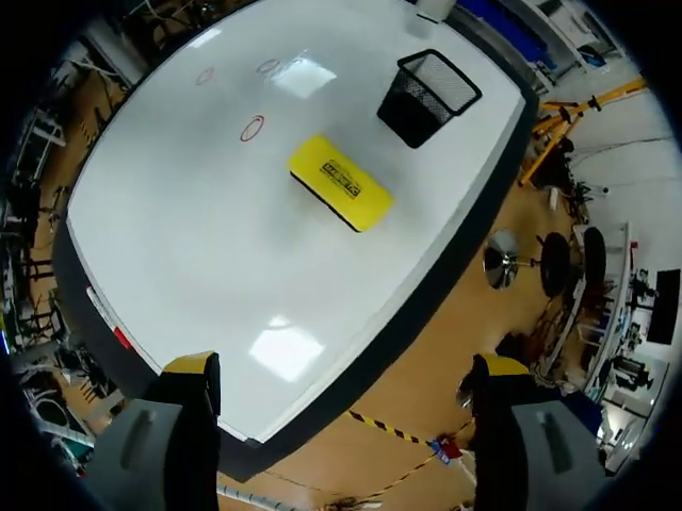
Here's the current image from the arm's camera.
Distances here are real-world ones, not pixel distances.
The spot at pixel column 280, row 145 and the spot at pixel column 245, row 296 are 17.8 cm apart.
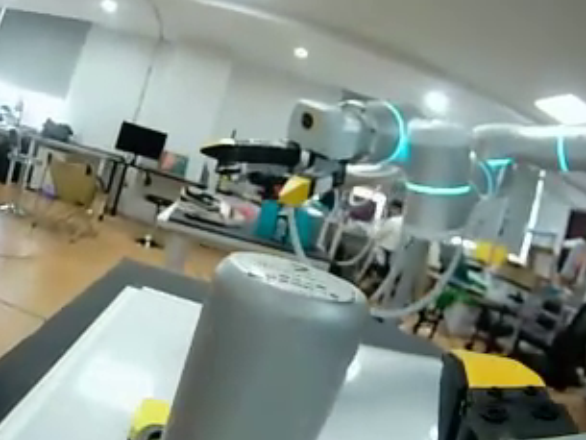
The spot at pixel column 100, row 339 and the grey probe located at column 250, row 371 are 37.7 cm apart.
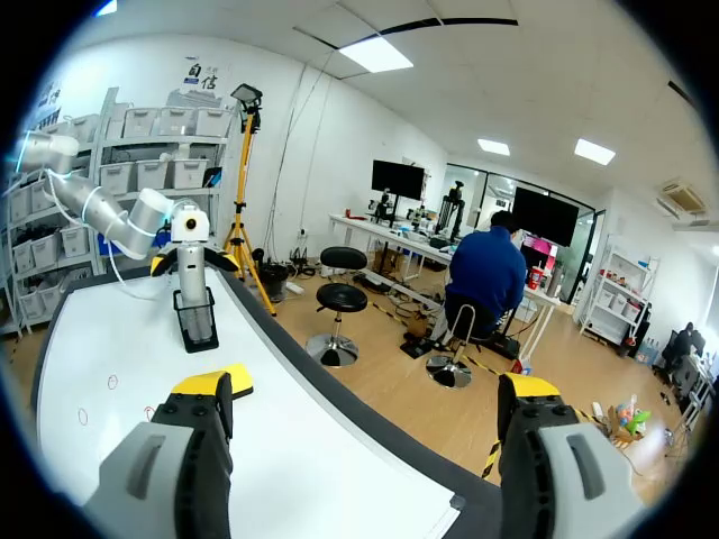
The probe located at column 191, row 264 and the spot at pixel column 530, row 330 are 329.2 cm apart.
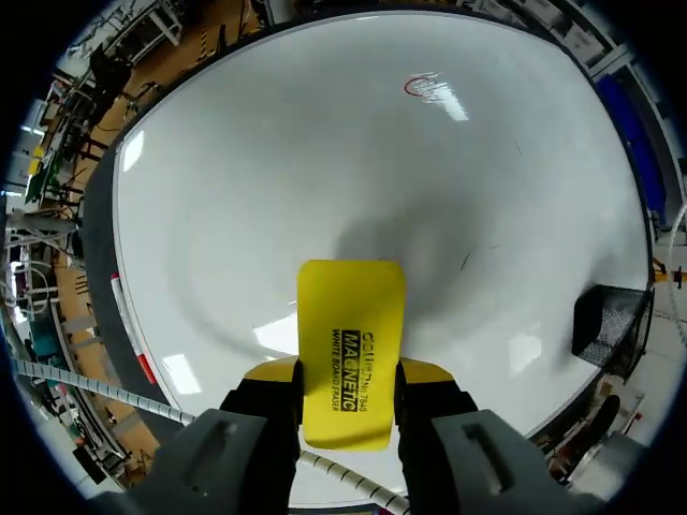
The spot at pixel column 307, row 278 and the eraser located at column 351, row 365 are 4.2 cm apart.
